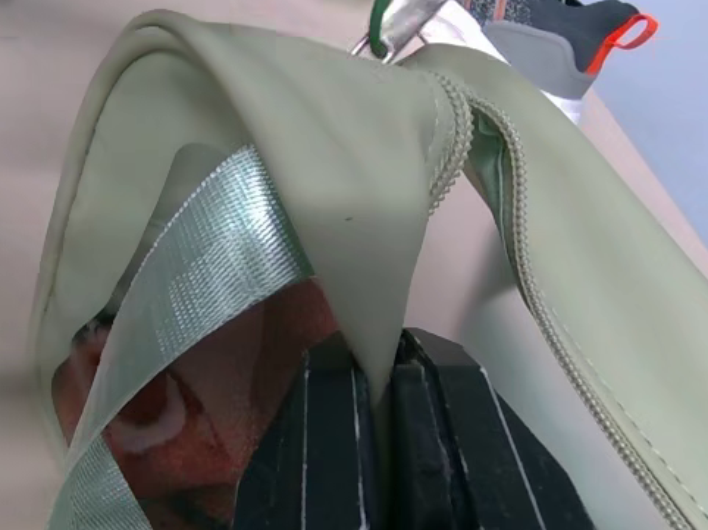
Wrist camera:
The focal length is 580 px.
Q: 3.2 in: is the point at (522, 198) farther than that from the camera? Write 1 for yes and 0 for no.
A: 1
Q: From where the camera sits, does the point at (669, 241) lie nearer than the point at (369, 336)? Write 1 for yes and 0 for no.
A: 0
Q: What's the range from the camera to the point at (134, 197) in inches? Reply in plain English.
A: The point at (134, 197) sits about 5 in away.
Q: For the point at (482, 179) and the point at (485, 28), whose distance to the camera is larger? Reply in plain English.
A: Farther: the point at (485, 28)
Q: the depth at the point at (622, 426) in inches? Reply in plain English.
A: That's 4 in.
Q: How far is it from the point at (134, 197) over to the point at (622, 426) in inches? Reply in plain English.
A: Roughly 4 in in a straight line.
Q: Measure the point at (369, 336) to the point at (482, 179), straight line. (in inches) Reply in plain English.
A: My estimate is 2 in.
